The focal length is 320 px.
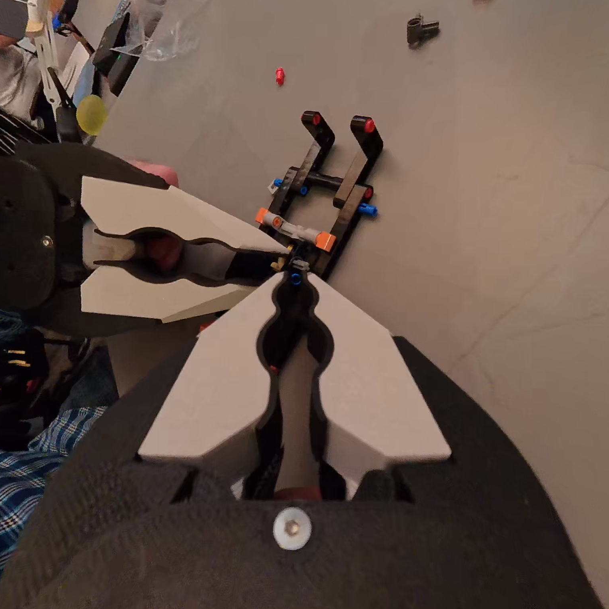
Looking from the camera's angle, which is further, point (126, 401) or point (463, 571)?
point (126, 401)

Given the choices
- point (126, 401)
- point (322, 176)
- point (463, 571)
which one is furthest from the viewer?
point (322, 176)

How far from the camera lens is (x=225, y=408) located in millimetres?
72

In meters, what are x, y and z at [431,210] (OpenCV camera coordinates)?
(0.057, -0.042, 0.147)

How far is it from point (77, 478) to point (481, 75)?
20.4 cm

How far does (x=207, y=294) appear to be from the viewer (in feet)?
0.52

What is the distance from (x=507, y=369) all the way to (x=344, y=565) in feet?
0.32

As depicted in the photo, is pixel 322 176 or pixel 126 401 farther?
pixel 322 176

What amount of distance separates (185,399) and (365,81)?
0.658 feet

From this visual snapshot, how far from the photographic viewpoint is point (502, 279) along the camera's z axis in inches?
4.87

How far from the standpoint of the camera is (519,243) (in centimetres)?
12.3

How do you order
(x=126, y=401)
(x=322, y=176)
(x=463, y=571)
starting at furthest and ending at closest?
(x=322, y=176)
(x=126, y=401)
(x=463, y=571)

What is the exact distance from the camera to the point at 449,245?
0.14 meters

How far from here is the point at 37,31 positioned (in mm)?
589

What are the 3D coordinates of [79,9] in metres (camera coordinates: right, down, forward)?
(-0.671, -0.877, 0.942)

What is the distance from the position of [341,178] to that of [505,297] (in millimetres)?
100

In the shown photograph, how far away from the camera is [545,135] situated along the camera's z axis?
0.418ft

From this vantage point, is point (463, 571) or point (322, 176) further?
point (322, 176)

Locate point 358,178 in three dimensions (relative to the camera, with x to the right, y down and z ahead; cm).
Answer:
(2.7, -6.5, 16.6)

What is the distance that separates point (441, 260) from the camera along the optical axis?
0.14 m

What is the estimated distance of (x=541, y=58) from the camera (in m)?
0.14

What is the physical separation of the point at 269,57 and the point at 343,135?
0.13 meters

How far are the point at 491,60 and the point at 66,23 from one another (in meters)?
1.36
